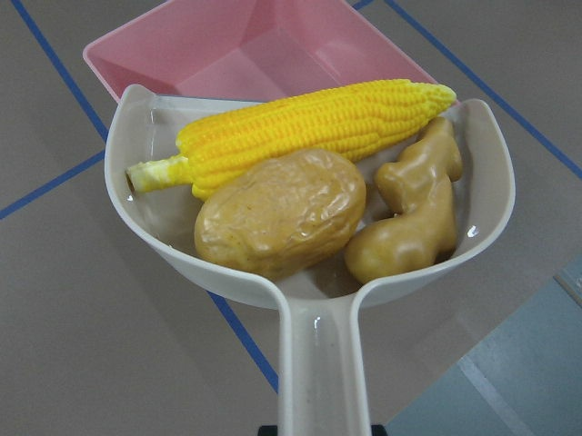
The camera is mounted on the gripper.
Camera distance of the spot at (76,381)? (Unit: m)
0.392 m

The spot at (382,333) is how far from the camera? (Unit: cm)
40.7 cm

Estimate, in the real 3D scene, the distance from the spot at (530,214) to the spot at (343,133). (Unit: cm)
32.8 cm

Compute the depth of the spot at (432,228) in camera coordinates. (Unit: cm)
21.1 cm

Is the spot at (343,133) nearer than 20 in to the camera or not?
yep

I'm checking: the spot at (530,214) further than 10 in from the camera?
yep

